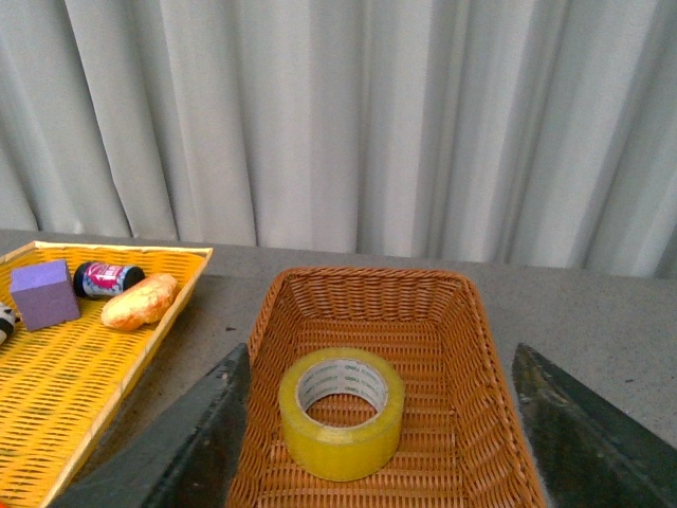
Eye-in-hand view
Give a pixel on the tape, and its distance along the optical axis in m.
column 341, row 442, 0.329 m
